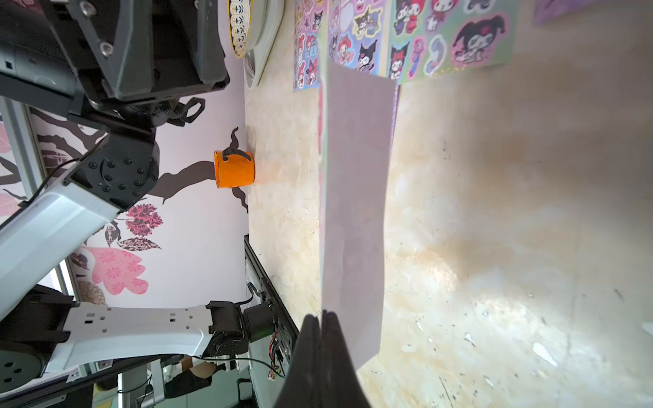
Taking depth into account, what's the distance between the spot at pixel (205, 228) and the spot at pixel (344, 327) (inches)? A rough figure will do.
28 inches
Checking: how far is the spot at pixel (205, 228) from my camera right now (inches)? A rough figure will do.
28 inches
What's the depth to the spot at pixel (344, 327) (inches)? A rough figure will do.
4 inches
